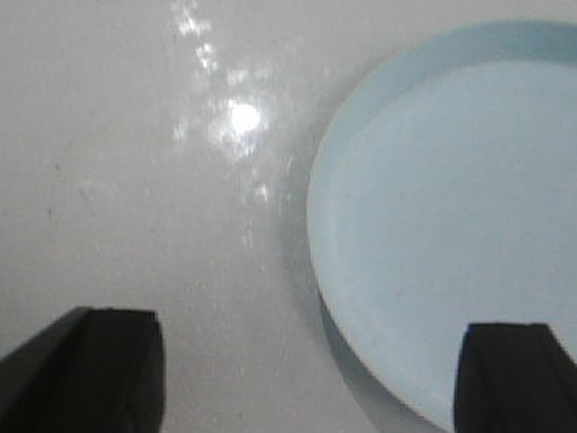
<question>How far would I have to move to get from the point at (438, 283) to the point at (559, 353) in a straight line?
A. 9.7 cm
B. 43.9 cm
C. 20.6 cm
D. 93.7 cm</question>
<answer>C.</answer>
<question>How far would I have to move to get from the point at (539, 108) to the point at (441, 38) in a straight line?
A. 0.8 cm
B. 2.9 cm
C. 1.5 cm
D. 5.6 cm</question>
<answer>D.</answer>
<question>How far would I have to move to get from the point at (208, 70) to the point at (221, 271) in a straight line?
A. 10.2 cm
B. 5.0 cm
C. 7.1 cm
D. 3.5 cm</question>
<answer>A.</answer>
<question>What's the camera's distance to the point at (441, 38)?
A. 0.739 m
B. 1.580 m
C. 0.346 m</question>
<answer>C.</answer>
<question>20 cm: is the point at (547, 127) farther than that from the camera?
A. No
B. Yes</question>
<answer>B.</answer>
